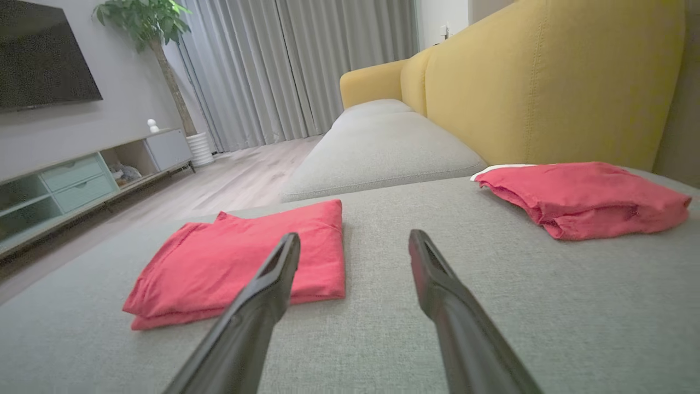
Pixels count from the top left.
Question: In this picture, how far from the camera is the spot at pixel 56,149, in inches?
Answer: It's about 73.8 in away.

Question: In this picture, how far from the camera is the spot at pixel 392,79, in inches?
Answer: It's about 99.1 in away.

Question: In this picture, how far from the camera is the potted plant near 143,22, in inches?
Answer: It's about 95.5 in away.

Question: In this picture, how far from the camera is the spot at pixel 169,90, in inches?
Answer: It's about 121.1 in away.

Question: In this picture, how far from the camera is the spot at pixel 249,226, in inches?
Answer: It's about 13.2 in away.

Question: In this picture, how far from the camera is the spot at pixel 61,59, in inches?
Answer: It's about 73.6 in away.

